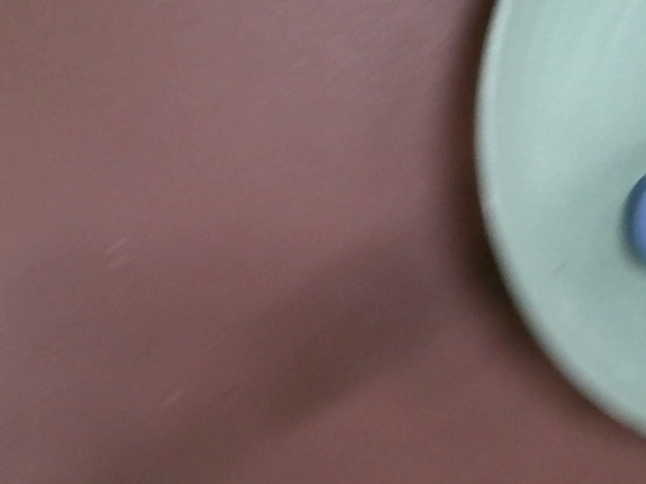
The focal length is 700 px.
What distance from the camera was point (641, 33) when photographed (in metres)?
0.208

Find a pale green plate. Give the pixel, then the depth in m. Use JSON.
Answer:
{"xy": [596, 333], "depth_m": 0.206}

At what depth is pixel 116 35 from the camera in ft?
0.667

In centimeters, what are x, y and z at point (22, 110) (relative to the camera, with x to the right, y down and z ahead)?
(-8.6, -3.7, 20.4)

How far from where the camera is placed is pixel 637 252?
8.36 inches

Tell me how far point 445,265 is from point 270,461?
8.3 cm

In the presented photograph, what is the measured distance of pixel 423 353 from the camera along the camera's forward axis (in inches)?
8.51

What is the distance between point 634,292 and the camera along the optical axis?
0.702 ft

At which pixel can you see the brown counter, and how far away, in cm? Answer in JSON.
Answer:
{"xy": [108, 243], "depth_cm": 20.8}

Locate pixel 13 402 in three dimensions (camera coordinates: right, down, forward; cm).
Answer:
(-9.6, 5.0, 21.1)

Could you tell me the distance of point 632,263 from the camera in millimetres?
213

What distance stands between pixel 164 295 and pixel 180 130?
0.049m

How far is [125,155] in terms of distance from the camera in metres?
0.206

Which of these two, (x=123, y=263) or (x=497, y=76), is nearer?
(x=497, y=76)

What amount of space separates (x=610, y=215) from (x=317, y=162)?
0.090m

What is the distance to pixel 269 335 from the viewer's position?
0.213m

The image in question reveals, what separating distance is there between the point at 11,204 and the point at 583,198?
0.169 metres
